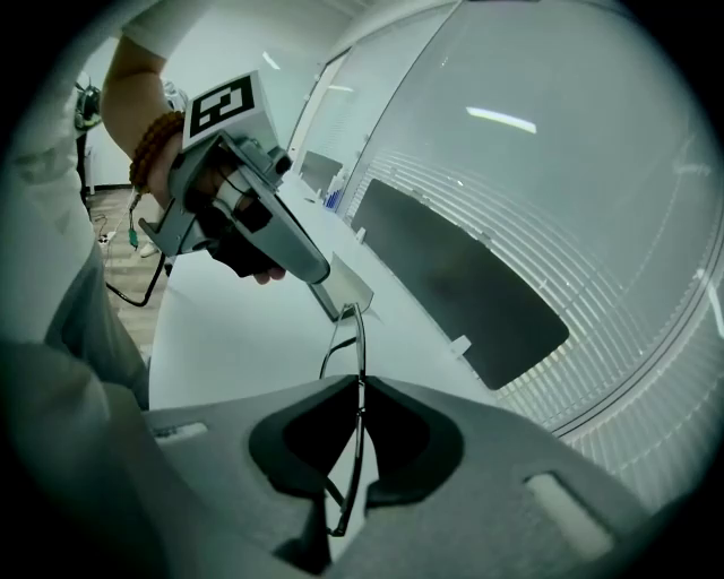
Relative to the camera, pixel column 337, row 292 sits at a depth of 36 centimetres.
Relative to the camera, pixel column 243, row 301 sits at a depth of 25 centimetres.
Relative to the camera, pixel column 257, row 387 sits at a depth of 17 centimetres.
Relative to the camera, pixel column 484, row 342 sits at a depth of 35 centimetres.
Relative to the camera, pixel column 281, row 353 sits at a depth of 22 centimetres.
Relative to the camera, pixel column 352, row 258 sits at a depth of 54 centimetres.
